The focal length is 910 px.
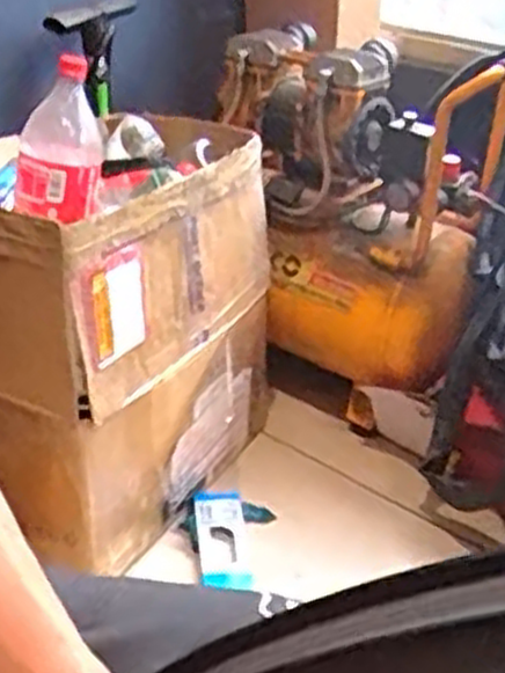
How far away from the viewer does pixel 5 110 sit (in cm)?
135.5

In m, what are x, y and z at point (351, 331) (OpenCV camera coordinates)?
(0.155, -0.007, 1.421)

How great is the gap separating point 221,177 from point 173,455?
1.238 feet

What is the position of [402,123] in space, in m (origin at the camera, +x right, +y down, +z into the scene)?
(0.224, -0.319, 1.342)

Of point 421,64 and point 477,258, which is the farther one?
point 421,64

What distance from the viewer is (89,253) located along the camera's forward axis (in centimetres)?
100.5

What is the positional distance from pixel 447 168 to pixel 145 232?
19.72 inches

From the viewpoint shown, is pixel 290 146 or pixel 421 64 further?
pixel 421 64

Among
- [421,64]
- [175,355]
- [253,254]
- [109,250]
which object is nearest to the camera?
[109,250]

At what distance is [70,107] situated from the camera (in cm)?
101.3

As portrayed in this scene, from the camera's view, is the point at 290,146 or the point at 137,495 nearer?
the point at 137,495

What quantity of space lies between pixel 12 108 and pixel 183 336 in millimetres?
457

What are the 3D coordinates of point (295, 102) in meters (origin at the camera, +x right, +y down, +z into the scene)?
(0.068, -0.368, 1.418)

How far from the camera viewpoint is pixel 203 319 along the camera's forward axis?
1228 mm

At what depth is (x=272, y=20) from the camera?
1.585m

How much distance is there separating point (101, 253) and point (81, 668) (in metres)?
0.677

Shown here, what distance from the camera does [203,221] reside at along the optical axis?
1.190 metres

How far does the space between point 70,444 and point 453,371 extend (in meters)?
0.565

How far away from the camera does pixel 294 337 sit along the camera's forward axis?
1493mm

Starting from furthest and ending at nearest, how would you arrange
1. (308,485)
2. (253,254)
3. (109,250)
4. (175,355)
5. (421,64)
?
(421,64) → (308,485) → (253,254) → (175,355) → (109,250)

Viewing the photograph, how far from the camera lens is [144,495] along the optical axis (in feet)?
4.020

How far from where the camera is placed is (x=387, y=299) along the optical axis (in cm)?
137.2

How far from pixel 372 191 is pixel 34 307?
0.597 meters
